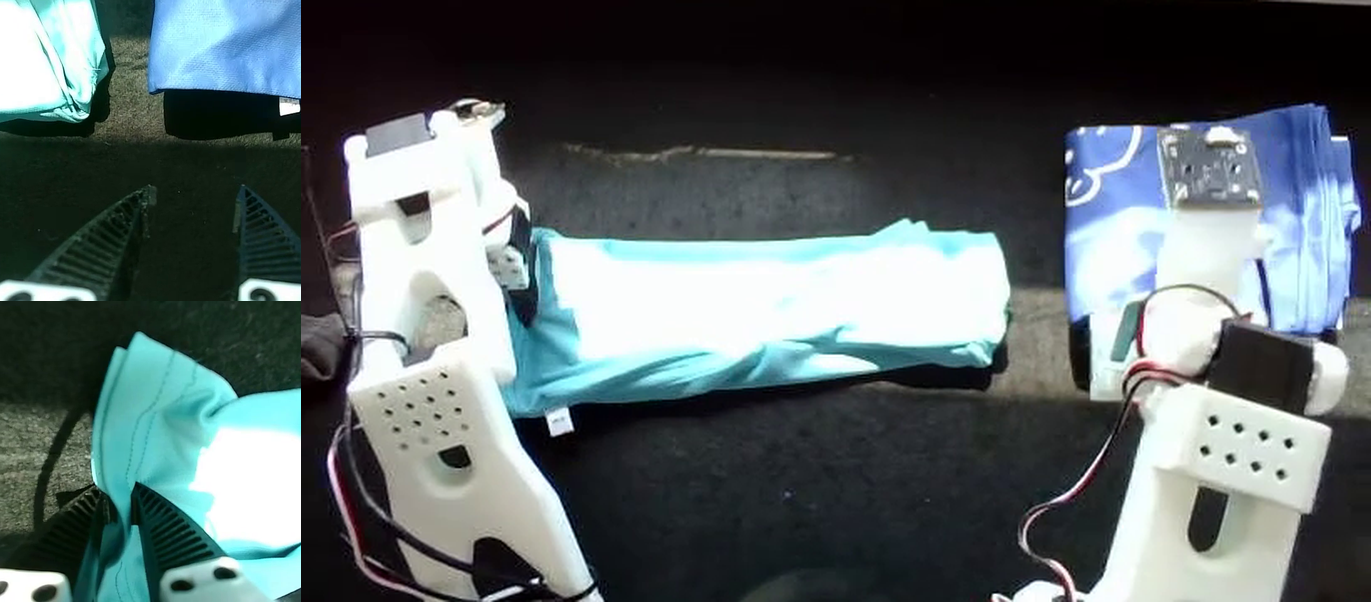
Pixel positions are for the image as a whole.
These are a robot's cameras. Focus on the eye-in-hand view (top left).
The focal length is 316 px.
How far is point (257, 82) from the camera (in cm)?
19.7
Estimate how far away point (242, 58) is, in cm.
19.2
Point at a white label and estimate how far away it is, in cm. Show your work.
Location: (288, 107)
Endpoints: (278, 106), (300, 106)
Span in pixels = 300 - 278 = 22 px
Actual span: about 1.5 cm
Distance from the camera = focal length * actual span / span in pixels = 316 * 1.5 / 22 = 21.5 cm
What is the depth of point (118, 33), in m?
0.24
